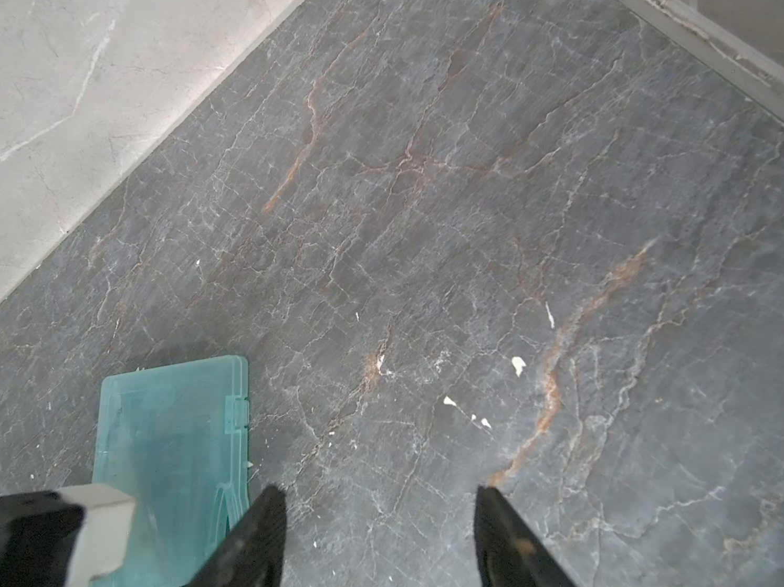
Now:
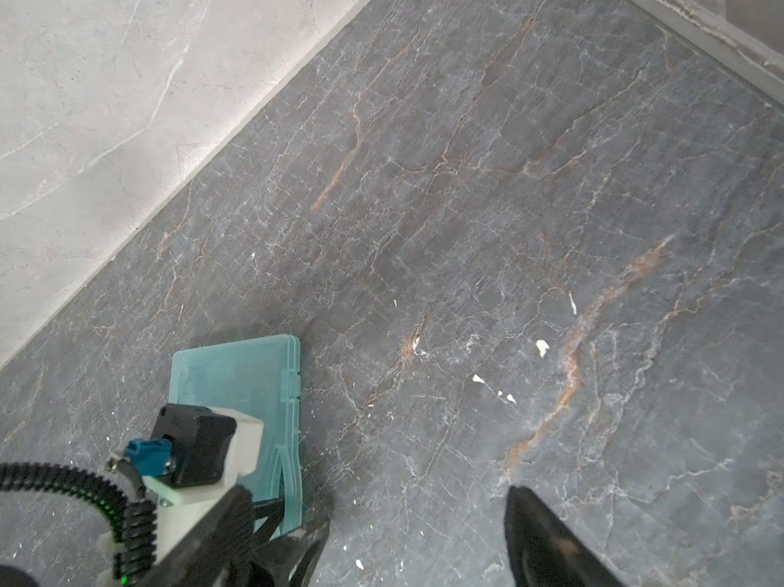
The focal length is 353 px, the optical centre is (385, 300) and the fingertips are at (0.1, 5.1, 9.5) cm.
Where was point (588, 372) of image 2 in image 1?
[568, 392]
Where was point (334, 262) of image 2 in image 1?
[289, 270]
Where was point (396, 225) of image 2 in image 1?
[356, 228]
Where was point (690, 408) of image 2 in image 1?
[678, 431]
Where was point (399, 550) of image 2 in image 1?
out of view
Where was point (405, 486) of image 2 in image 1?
[371, 524]
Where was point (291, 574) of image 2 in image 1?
out of view
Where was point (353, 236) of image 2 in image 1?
[310, 241]
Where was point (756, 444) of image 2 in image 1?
[748, 470]
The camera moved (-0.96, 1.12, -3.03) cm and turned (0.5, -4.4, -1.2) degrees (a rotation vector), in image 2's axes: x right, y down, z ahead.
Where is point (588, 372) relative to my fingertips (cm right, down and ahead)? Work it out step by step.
Same point in image 1: (568, 392)
Lens distortion: small
With the camera's turn undone = (568, 392) rotated by (-0.5, 4.4, 1.2) degrees = (602, 404)
Parallax in y = 404 - 372 = 32 px
Pixels from centre = 404 - 300 = 104 px
Depth = (focal length · move down - pixels from centre · move ahead) / parallax = (353 · 1.12 - 104 · (-3.03)) / 32 = (395.36 - (-315.12)) / 32 = 710.48 / 32 = 22.2 cm
Right of the camera ≈ 12.8 cm
Down from the camera ≈ 4.2 cm
From the fingertips = (right, down, depth) - fingertips = (12.8, 4.2, 22.2) - (0.1, 5.1, 9.5) = (12.7, -0.9, 12.7) cm
Between the fingers? no
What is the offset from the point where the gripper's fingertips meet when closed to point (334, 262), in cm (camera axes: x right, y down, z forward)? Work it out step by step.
Same point in image 1: (289, 270)
Lens distortion: small
With the camera's turn undone = (289, 270) rotated by (-0.5, 4.4, 1.2) degrees = (318, 272)
Parallax in x = 318 - 334 = -16 px
Pixels from centre = 318 - 385 = -67 px
Depth = (focal length · move right - pixels from centre · move ahead) / parallax = (353 · (-0.96) - (-67) · (-3.03)) / (-16) = (-338.88 - 203.01) / (-16) = -541.89 / (-16) = 33.9 cm
Right of the camera ≈ -4.8 cm
Down from the camera ≈ -3.5 cm
From the fingertips = (right, down, depth) - fingertips = (-4.8, -3.5, 33.9) - (0.1, 5.1, 9.5) = (-4.9, -8.6, 24.4) cm
Between the fingers? no
